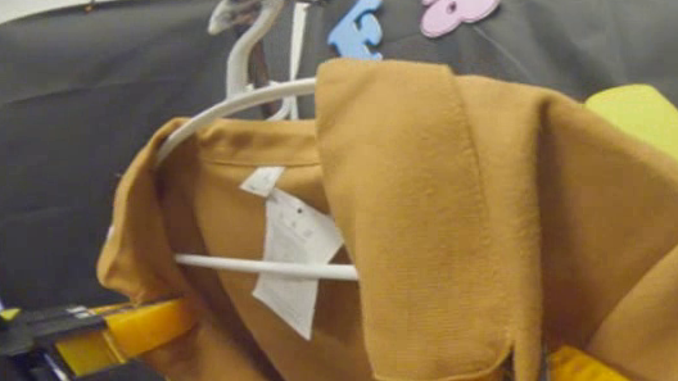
Prompt: How much more distant than the point at (388, 176) is the point at (661, 22)? (Unit: cm) Roughly is fine.
Response: ~26 cm

Prompt: I want to know how far the point at (398, 189) is from the camera. (Unit: cm) Roughly is fine.
Response: ~11 cm

Prompt: does the point at (446, 3) exceed 90 cm in distance from the camera
(yes/no)
Response: No

Prompt: Which is the closer of the two, the point at (647, 30) or the point at (365, 199)?
Response: The point at (365, 199)

Prompt: The point at (369, 3) closer than 200 cm to the lens? (yes/no)
Response: Yes

